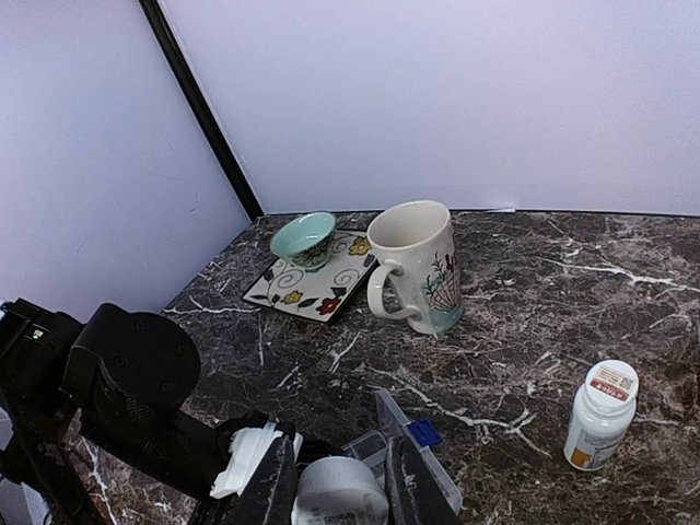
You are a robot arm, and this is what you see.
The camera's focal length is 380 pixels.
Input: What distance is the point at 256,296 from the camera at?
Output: 24.5in
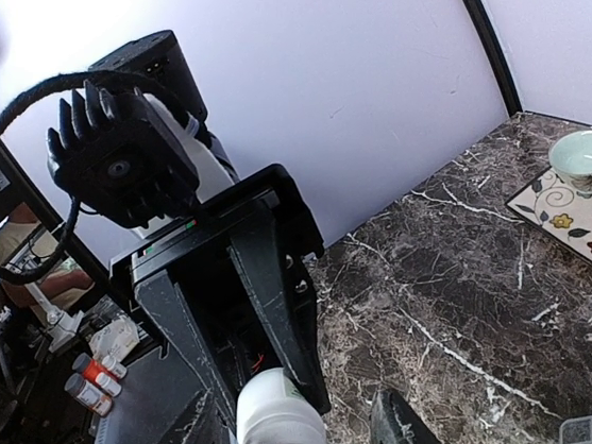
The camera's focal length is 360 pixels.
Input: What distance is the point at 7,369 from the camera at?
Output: 98.6in
